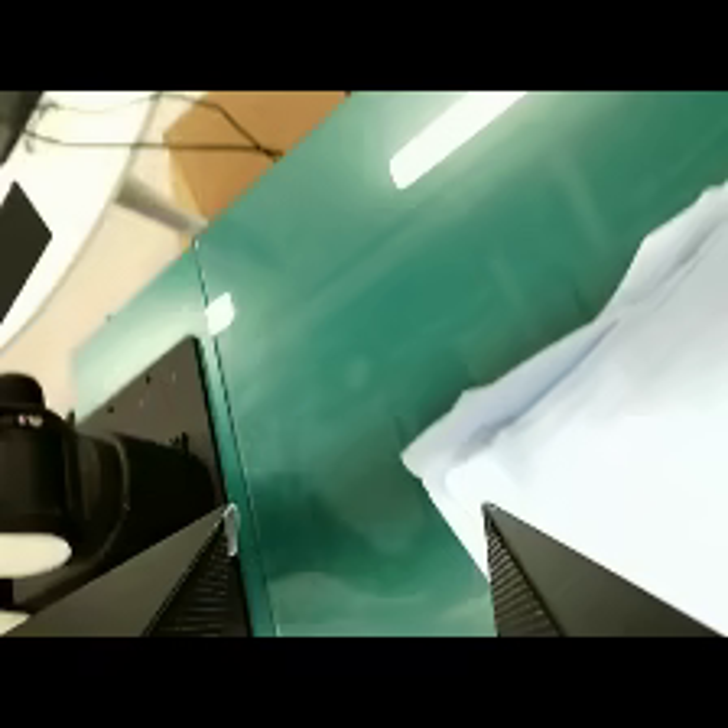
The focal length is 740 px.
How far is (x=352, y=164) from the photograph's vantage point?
47.3 centimetres

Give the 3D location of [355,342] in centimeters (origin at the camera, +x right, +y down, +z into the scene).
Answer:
(2.3, -3.6, 43.4)

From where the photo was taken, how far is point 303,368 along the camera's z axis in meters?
0.460

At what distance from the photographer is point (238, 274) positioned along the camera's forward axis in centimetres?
52.7

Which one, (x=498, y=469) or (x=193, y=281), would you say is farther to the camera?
(x=193, y=281)

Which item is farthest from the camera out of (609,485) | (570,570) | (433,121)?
(433,121)

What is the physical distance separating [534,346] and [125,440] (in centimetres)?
24.8

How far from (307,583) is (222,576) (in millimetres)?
275

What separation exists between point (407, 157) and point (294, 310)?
116 mm

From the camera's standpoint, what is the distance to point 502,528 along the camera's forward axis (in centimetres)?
15.2

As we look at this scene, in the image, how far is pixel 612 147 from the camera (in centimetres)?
35.2

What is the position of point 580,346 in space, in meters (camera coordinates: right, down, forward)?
(0.115, -0.025, 0.326)

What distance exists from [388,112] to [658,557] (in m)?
0.310

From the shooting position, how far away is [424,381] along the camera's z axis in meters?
0.393

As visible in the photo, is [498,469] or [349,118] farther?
[349,118]

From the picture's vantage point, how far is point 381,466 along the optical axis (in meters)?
0.399

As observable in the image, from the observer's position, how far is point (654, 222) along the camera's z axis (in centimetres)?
32.8

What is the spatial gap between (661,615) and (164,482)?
374mm

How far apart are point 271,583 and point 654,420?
0.234m

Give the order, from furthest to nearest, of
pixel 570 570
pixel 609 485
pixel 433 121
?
pixel 433 121, pixel 609 485, pixel 570 570

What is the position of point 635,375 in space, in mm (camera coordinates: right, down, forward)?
(132, -12, 308)

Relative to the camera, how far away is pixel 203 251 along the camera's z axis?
56.6 cm
